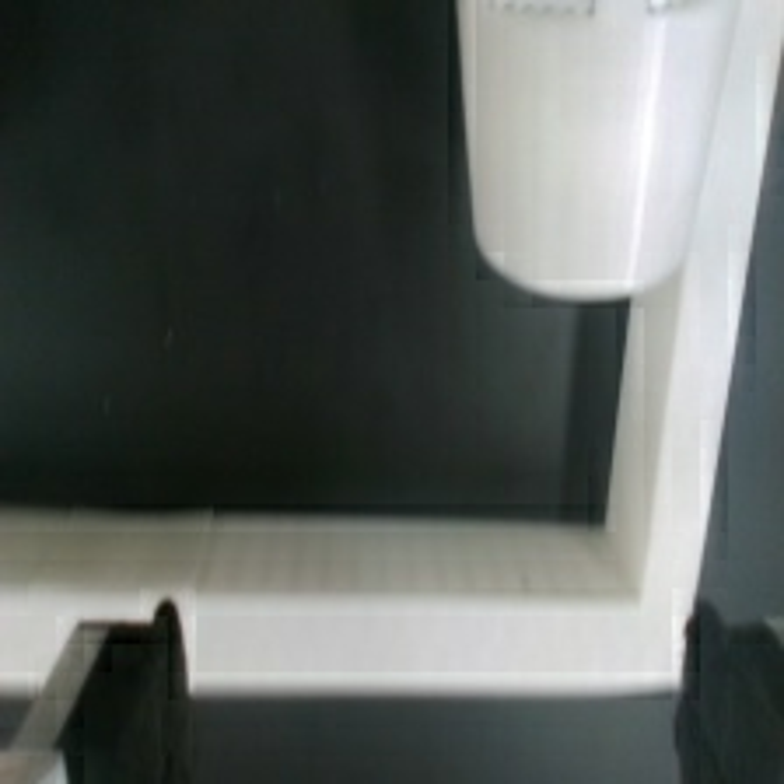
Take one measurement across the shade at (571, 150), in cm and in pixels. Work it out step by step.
Actual span ≈ 5.8 cm
Edges: (467, 150), (708, 150)
Apparent span = 708 − 467 = 241 px
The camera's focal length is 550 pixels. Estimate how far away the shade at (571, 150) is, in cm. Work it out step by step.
Distance from the camera = focal length × actual span / apparent span = 550 × 5.8 / 241 = 13.2 cm
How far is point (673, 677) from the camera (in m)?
0.196
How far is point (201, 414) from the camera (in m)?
0.197
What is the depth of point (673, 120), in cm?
12.4
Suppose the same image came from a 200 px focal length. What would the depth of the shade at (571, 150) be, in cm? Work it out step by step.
Distance from the camera = focal length × actual span / apparent span = 200 × 5.8 / 241 = 4.8 cm
